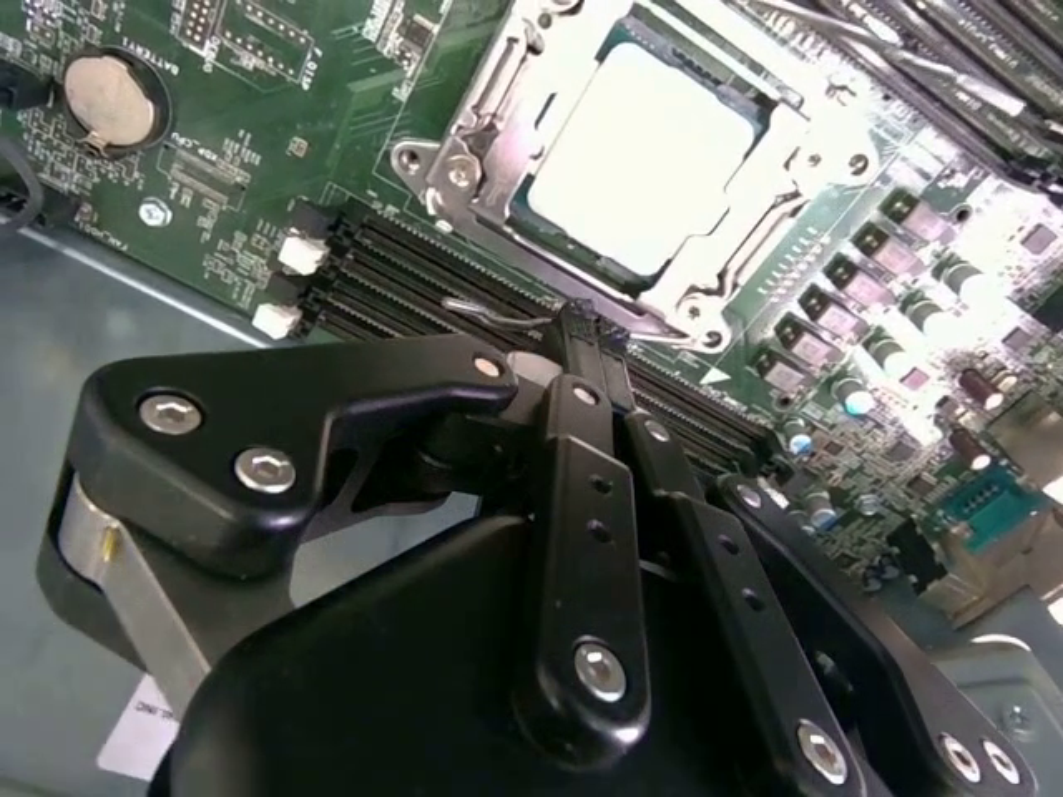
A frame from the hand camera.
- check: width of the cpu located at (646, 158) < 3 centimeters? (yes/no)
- no
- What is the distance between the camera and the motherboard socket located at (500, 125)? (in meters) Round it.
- roughly 0.15 meters
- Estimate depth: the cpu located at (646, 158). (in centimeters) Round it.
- roughly 15 centimeters
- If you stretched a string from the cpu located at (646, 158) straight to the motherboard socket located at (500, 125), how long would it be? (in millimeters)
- roughly 35 millimeters
